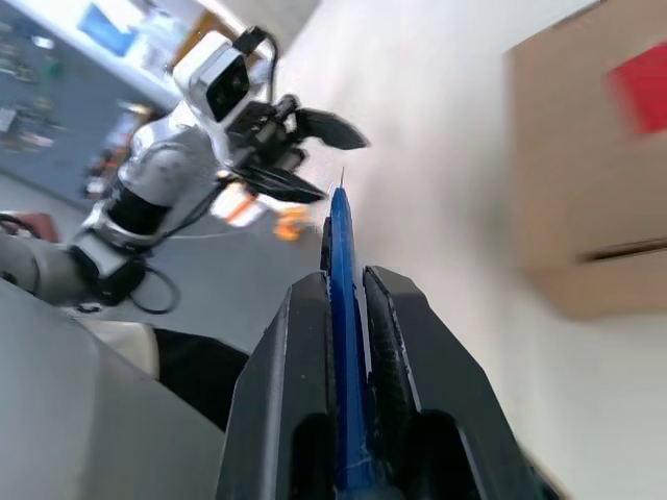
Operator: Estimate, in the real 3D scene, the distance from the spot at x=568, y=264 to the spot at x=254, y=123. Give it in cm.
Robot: 22.8
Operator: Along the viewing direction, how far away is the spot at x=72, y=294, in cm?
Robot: 36.8
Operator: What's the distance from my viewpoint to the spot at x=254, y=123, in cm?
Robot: 30.5
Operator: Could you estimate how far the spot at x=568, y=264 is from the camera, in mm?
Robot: 163
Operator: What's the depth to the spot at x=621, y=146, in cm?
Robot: 16.4
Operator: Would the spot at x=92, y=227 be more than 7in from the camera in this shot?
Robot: yes
